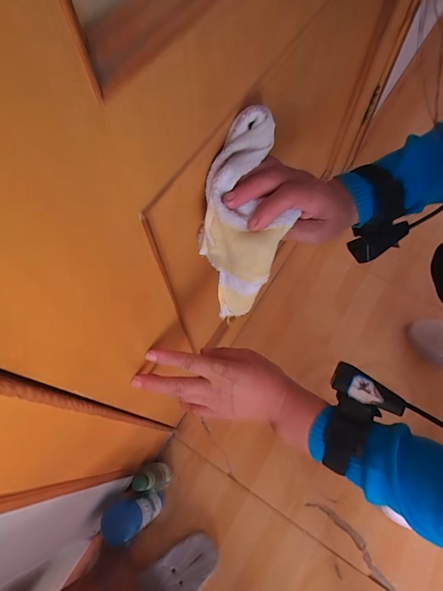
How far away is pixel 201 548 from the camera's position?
27.17 inches

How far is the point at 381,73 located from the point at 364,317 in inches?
21.20

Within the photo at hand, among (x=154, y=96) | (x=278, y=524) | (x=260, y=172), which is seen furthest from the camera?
(x=278, y=524)

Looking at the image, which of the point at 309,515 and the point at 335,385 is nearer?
the point at 335,385

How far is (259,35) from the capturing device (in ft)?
0.78

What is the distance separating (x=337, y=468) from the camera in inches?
13.39

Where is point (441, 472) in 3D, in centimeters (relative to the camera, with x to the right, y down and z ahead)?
(18.2, 14.6, 29.1)

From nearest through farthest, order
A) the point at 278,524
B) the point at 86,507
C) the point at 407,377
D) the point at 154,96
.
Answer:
the point at 154,96
the point at 86,507
the point at 278,524
the point at 407,377

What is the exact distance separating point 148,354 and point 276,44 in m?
0.29

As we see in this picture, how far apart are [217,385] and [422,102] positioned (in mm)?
1424

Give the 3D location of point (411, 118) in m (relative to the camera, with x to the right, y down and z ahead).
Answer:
(0.710, -0.661, 1.311)

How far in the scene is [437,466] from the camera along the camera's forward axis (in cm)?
29.5

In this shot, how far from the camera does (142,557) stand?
2.217ft

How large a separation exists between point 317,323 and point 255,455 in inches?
13.51

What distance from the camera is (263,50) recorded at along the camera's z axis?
25.2 cm

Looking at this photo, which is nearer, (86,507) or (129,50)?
(129,50)

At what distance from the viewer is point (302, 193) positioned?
1.004ft

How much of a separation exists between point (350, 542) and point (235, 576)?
0.24 metres

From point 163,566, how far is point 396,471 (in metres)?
0.59

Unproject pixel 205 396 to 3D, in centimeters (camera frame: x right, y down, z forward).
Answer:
(-1.7, 10.8, 37.5)

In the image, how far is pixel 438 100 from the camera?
1.30 metres

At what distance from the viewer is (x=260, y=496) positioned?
2.400 ft

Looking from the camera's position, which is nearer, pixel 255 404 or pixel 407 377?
pixel 255 404
